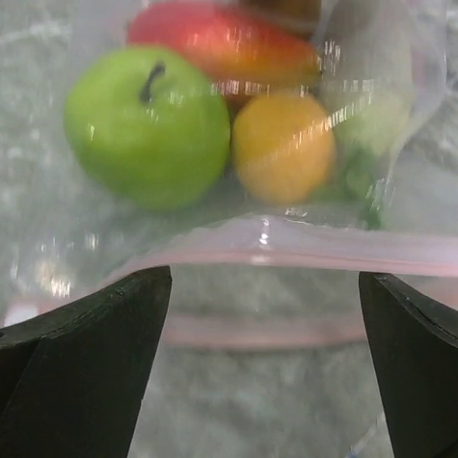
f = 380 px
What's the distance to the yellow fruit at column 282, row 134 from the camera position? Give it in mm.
210 mm

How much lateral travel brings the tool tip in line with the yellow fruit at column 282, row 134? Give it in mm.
8 mm to the right

